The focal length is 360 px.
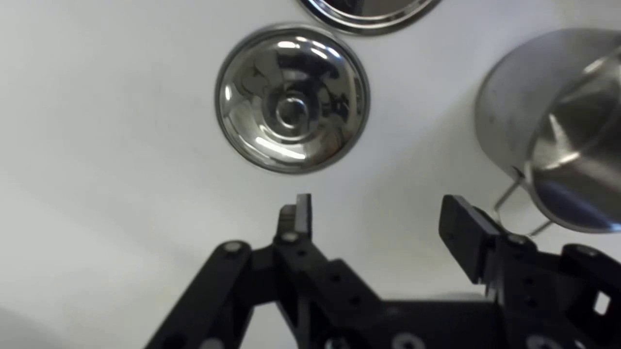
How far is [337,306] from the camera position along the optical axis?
86mm

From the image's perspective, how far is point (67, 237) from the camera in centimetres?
27.0

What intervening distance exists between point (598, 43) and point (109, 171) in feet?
0.952

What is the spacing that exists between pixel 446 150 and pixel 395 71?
0.211ft

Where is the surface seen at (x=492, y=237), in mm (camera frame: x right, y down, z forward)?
(65, 22, 128)

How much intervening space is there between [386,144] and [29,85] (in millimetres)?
228

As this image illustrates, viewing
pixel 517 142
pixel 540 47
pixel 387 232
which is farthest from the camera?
pixel 387 232

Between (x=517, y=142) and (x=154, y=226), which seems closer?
(x=517, y=142)

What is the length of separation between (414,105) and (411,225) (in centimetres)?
9.0

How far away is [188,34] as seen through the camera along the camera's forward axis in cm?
20.8

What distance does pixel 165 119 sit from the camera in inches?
9.05

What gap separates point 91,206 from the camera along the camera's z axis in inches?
10.17

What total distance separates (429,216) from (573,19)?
0.147m

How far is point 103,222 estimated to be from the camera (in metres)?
0.264

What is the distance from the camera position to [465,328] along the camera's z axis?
8.7cm

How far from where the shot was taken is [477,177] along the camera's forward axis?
0.246 m

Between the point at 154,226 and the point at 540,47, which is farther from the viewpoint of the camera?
the point at 154,226

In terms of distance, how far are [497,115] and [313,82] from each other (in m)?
0.104

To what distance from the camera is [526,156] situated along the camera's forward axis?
158 millimetres

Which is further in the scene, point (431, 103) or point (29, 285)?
point (29, 285)

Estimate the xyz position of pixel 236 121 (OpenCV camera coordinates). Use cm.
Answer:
(-4.8, -3.5, 22.8)

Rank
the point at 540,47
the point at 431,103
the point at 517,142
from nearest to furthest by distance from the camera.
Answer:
the point at 517,142, the point at 540,47, the point at 431,103

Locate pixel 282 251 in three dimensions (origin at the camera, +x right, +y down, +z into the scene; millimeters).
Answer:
(-9, 25, 116)
